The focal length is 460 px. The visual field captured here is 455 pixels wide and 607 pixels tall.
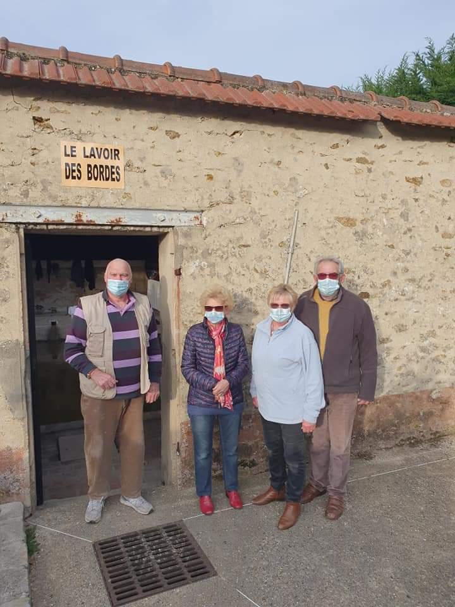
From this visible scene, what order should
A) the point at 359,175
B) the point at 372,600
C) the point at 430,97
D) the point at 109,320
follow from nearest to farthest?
the point at 372,600, the point at 109,320, the point at 359,175, the point at 430,97

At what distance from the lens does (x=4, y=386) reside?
3428 mm

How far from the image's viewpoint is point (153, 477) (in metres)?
5.08

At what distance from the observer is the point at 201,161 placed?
3.89 m

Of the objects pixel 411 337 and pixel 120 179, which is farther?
pixel 411 337

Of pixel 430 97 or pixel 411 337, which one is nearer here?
pixel 411 337

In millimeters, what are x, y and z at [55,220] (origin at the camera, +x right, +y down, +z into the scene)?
(-1288, -624, 3428)

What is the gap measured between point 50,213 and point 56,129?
635 millimetres

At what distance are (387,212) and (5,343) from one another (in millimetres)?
3672

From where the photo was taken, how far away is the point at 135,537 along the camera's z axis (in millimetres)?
3279

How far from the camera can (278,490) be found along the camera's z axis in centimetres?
369

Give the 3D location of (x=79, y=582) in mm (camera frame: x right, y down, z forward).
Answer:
(-909, 1719, 2814)

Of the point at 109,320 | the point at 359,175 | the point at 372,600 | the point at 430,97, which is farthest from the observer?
the point at 430,97

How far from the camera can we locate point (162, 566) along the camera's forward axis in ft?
9.77

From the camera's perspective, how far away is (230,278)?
13.4ft

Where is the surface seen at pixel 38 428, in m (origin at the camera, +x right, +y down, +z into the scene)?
(-1.58, 1.04, 3.82)

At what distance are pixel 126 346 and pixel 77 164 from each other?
144 cm

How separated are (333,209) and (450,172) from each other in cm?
151

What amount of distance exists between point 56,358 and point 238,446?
5980 mm

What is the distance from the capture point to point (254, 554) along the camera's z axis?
3070 mm

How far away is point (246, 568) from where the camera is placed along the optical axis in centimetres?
293

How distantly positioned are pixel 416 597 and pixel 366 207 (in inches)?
127

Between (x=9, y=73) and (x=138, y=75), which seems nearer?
(x=9, y=73)
